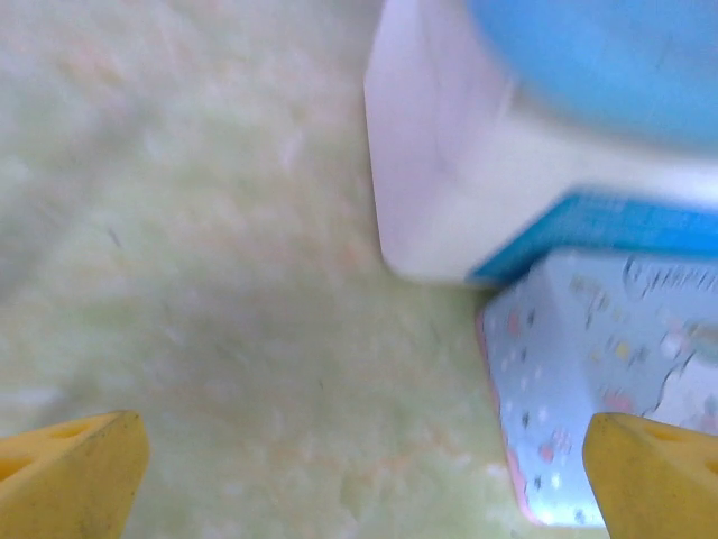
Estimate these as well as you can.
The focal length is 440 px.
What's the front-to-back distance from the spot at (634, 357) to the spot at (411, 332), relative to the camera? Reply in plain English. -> My estimate is 2.2 in.
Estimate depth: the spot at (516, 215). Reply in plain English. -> Approximately 8.1 in.
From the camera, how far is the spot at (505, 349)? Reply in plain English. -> It's roughly 9.9 in from the lens.
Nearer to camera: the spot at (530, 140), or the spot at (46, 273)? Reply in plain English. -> That's the spot at (530, 140).
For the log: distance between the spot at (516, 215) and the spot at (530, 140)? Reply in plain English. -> Around 2.2 in.
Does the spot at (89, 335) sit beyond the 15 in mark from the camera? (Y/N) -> N
